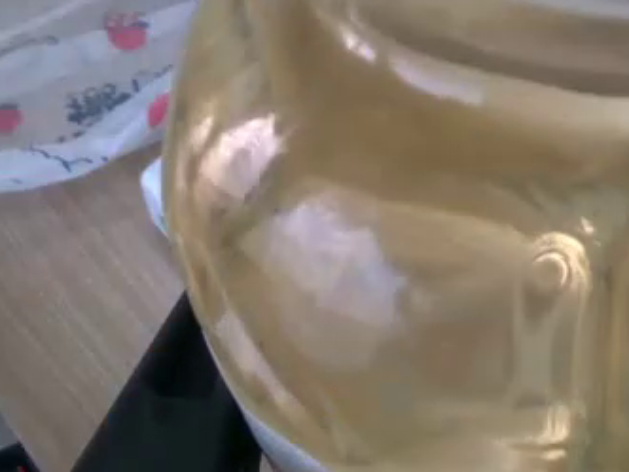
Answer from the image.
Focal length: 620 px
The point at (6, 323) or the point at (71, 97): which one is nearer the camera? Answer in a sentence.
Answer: That's the point at (6, 323).
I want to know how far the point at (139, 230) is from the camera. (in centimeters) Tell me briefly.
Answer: Roughly 40.9 cm from the viewpoint.
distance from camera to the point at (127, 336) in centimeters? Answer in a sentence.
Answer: It's about 37.8 cm away.
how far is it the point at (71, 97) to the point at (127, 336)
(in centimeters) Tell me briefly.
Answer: About 18.5 cm apart.
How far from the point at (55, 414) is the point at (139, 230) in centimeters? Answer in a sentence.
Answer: I get 11.9 cm.
